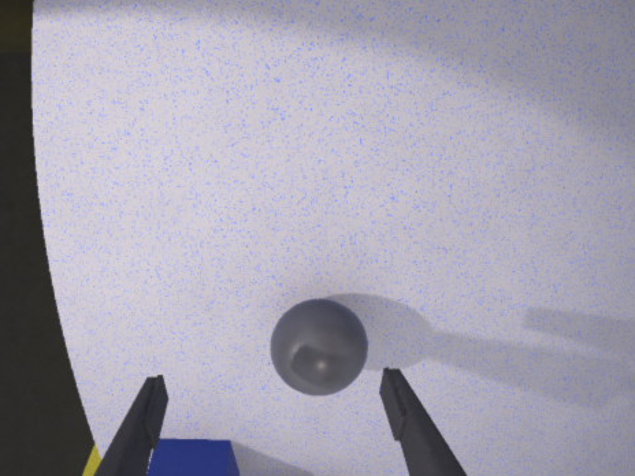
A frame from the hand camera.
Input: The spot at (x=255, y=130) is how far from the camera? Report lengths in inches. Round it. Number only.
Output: 8
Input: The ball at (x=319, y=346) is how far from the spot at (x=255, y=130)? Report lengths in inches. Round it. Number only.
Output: 5
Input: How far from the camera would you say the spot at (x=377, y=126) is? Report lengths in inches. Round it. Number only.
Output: 8
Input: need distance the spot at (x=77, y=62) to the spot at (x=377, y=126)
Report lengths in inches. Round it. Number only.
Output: 6
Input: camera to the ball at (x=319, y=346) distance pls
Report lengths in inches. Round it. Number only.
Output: 8
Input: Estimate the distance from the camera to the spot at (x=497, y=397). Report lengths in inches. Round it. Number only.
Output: 12
